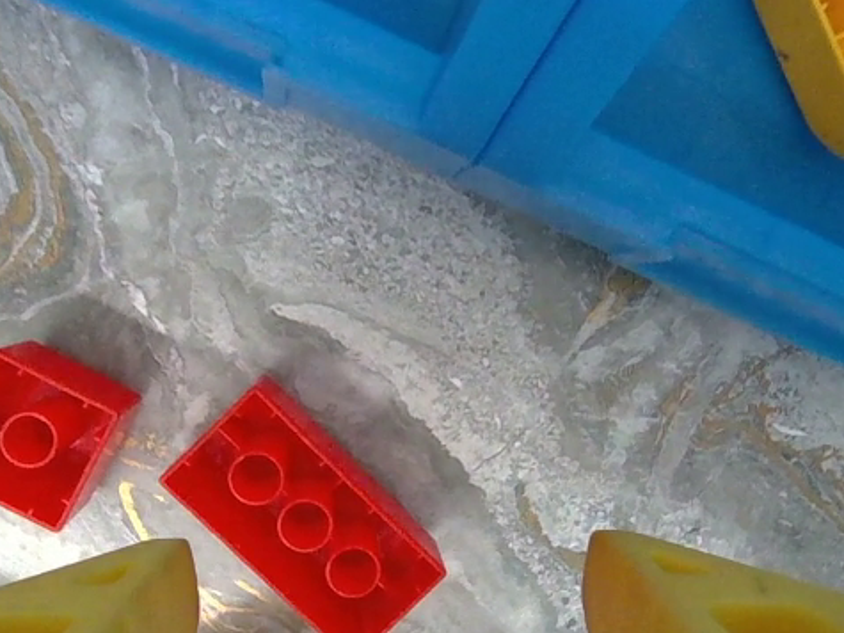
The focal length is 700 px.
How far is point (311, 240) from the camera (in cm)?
17.9
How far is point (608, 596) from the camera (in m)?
0.085
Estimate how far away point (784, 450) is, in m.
0.191
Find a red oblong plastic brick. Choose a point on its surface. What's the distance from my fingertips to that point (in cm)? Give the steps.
Where the fingertips would meet: pixel (392, 569), depth ≈ 9.3 cm
Red oblong plastic brick: pixel (265, 479), depth ≈ 16.6 cm
Forward = object depth - fingertip depth = 16.6 - 9.3 = 7.3 cm
Right of the fingertips ≈ -2.9 cm
Down from the fingertips ≈ 0.6 cm
Distance = sqrt(forward^2 + right^2 + down^2) = sqrt(7.3^2 + (-2.9)^2 + 0.6^2) = 7.9 cm
